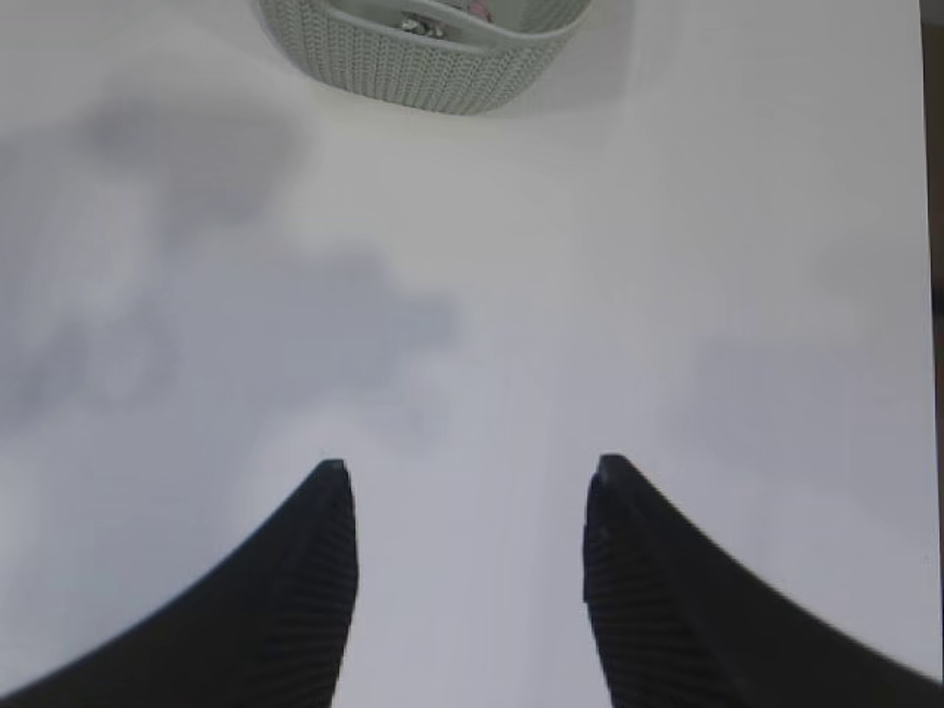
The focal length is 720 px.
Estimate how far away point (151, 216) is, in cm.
33.1
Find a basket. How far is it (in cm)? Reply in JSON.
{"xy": [429, 59], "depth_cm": 30.8}
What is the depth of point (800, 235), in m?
0.40
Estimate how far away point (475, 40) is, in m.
0.29
